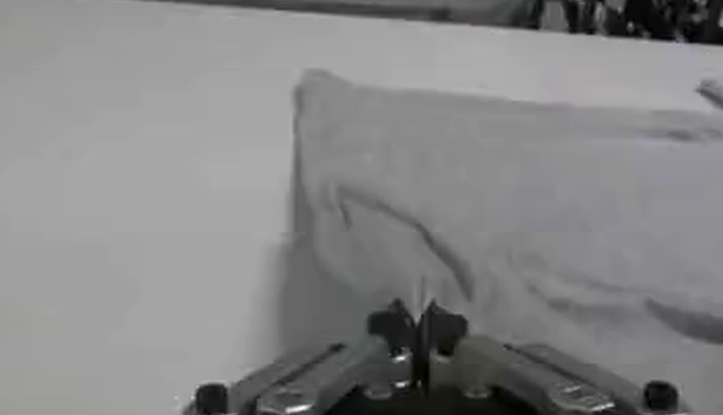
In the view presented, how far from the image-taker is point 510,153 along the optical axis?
1.443 ft

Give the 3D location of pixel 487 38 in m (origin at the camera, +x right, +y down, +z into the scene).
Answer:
(0.123, -0.165, 0.649)

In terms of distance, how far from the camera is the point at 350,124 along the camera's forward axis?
0.444 metres

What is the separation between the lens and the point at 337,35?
24.10 inches

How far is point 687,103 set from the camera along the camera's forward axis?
562 mm

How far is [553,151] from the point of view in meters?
0.448

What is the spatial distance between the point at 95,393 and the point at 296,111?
249mm

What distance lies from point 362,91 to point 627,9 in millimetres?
819

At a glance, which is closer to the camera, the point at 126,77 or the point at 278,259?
the point at 278,259

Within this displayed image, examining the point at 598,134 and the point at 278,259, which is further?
the point at 598,134

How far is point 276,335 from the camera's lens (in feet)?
0.994

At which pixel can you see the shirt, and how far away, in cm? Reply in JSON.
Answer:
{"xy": [639, 224], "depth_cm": 39.1}

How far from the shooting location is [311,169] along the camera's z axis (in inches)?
15.62

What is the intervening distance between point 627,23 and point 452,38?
0.640m

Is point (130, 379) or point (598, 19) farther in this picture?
point (598, 19)

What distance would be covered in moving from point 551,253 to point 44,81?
1.223 ft

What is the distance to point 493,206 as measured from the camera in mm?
387

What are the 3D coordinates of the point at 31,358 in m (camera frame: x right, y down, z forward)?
(-0.133, 0.061, 0.280)
